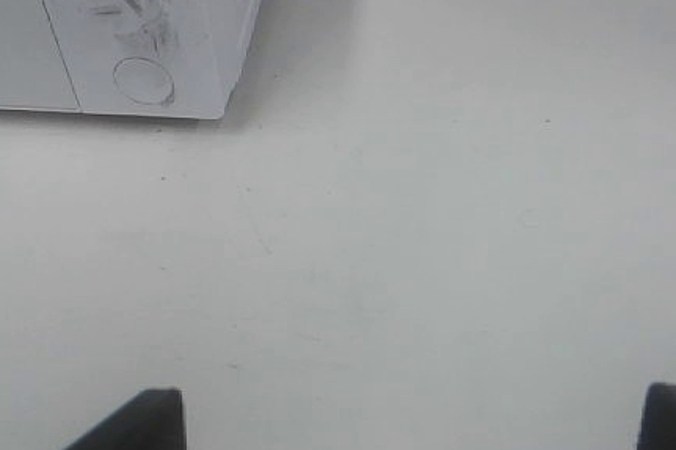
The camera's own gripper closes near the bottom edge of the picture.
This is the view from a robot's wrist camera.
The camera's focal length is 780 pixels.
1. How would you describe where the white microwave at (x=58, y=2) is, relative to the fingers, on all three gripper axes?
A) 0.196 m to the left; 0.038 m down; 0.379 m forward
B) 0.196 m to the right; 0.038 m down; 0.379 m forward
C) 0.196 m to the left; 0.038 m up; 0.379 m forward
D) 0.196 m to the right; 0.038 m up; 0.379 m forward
C)
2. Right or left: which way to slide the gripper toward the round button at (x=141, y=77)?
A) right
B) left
B)
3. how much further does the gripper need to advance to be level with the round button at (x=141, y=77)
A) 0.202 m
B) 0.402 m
B)
